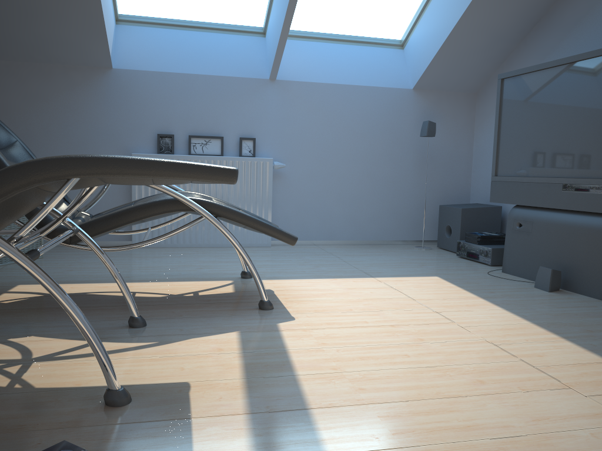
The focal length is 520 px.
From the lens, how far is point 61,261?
12.2 ft

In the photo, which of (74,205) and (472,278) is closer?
(74,205)

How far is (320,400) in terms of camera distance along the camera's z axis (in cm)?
157

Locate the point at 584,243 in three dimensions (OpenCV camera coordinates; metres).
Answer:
(1.69, 0.11, 3.11)

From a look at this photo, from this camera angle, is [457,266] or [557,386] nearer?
[557,386]

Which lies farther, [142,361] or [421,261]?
[421,261]

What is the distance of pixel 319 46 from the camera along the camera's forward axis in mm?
4968

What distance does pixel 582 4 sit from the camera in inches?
150

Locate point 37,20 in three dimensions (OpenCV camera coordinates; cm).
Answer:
(-193, -150, 381)

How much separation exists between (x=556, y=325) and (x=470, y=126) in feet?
10.3

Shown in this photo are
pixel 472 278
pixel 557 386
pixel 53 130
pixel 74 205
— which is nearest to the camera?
pixel 557 386

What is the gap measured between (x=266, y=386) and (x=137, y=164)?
79 centimetres

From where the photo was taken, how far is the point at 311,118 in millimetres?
4794

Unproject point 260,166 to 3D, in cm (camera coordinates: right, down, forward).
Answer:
(-36, -52, 461)

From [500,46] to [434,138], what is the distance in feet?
3.30

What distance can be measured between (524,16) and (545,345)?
3092mm

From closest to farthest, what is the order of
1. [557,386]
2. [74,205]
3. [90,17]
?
[557,386], [74,205], [90,17]

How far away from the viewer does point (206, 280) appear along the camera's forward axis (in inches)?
127

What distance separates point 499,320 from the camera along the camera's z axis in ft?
8.22

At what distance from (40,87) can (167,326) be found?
298cm

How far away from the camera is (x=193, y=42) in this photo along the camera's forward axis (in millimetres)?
4660

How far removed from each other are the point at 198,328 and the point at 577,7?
11.8 ft

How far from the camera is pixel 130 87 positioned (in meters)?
4.41
